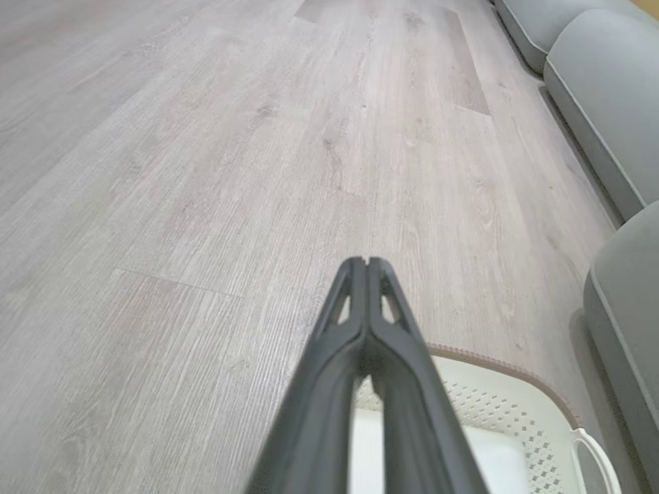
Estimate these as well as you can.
- Which one is more in the foreground, the spot at pixel [491, 163] or the spot at pixel [38, 251]? Reply in plain English.
- The spot at pixel [38, 251] is nearer.
- Where along the depth axis is the spot at pixel [477, 147], counting from the camera in centimetres? Reply in plain English.
- 111.2 cm from the camera.
- Could you check if the spot at pixel [23, 467] is closer to the camera than 98 cm? (yes/no)
- yes
- Please tell me the depth of the spot at pixel [250, 123] as seen from the camera. (Unit: centimetres) Reply in plain English.
- That's 93.9 cm.
- From this vantage point, how far off is the spot at pixel [64, 120] in centimetres? Reply in plain English.
- Approximately 81.4 cm.
- In this picture, how far from the camera is the spot at pixel [558, 5] in centimetres? Reply in plain English.
- That's 153.2 cm.
- How far apart, point to point, are the spot at pixel [23, 467] and the spot at pixel [64, 120] in centimetres? Reply in plain English.
- My estimate is 62.0 cm.
